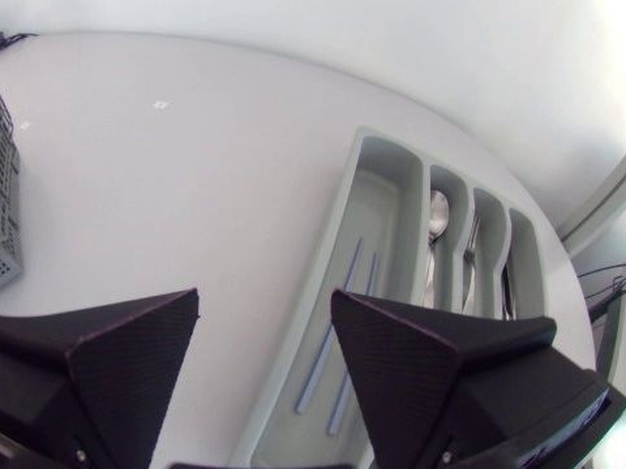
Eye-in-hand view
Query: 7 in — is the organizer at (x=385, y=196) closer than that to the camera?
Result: Nope.
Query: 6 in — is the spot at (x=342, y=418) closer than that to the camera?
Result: Nope.
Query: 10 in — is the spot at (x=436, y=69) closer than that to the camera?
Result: Nope.
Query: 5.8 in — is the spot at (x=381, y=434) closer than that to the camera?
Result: Yep.
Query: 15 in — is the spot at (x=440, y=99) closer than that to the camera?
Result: Nope.
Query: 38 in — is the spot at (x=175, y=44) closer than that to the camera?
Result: Yep.
